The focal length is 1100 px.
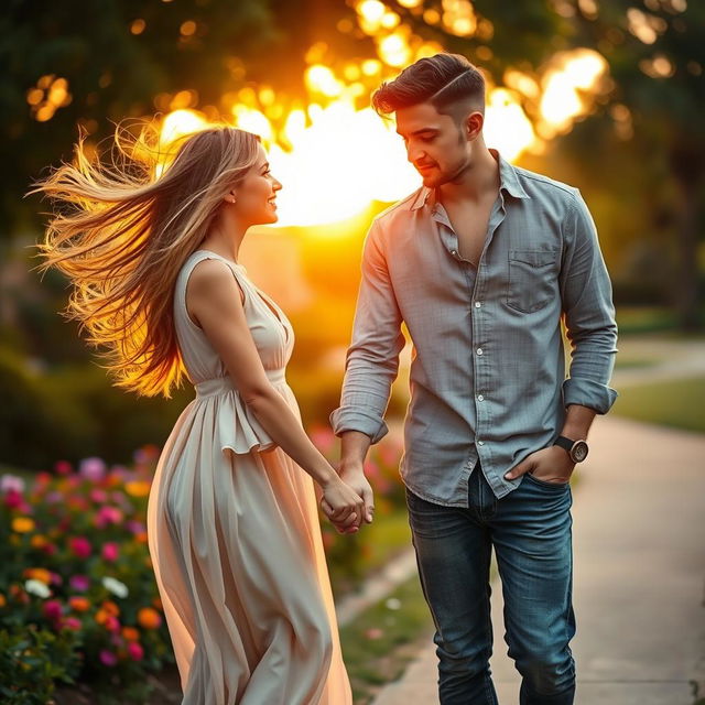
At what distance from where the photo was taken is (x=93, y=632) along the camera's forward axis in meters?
4.30

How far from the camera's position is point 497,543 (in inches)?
117

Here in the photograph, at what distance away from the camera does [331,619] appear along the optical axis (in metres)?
3.13

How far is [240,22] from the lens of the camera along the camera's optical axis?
7359 millimetres

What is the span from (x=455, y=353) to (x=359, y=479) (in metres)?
0.45

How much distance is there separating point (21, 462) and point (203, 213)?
7887 millimetres

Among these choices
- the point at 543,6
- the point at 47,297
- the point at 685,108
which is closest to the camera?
the point at 543,6

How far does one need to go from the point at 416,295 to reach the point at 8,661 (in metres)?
1.94

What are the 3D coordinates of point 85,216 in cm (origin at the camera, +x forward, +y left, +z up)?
(330, 81, 41)

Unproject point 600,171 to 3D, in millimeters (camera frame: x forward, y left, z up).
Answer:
(34656, -7858, 5732)

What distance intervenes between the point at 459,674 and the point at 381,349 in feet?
3.09

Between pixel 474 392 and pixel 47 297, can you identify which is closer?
pixel 474 392

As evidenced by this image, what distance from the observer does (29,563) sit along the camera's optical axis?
189 inches

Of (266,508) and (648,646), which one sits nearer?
(266,508)

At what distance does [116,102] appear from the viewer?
7500mm

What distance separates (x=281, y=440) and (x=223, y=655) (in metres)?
0.63

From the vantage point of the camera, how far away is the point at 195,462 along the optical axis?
307 cm

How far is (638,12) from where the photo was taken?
15023 millimetres

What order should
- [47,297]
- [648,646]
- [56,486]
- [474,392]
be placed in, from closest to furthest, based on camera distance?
[474,392] → [648,646] → [56,486] → [47,297]

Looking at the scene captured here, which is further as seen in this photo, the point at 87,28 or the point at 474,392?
the point at 87,28

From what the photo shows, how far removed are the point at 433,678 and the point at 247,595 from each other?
1955 mm

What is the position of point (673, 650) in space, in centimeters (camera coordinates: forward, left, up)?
(488, -143, -133)

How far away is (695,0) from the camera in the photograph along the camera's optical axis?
16672 millimetres
